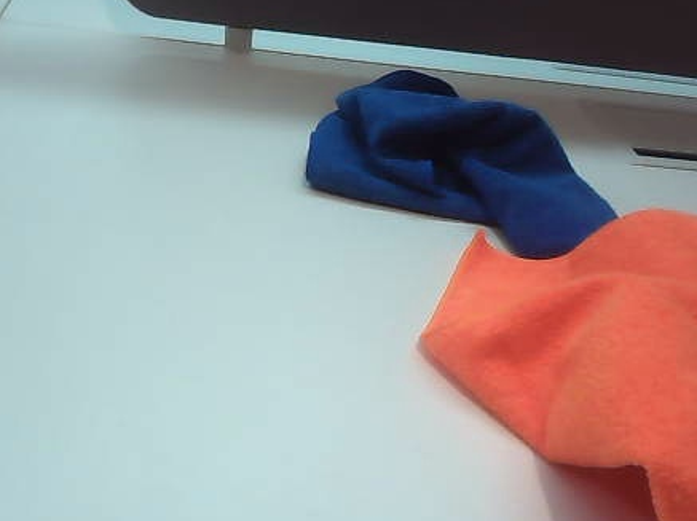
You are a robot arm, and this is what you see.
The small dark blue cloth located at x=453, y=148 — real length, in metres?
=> about 0.203 metres
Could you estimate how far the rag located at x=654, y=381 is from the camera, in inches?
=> about 10.7 inches
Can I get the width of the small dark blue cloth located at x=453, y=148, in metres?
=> about 0.079 metres
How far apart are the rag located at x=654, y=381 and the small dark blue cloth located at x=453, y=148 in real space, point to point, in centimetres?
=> about 26.1 centimetres
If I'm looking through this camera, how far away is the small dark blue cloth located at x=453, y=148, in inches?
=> about 19.0 inches
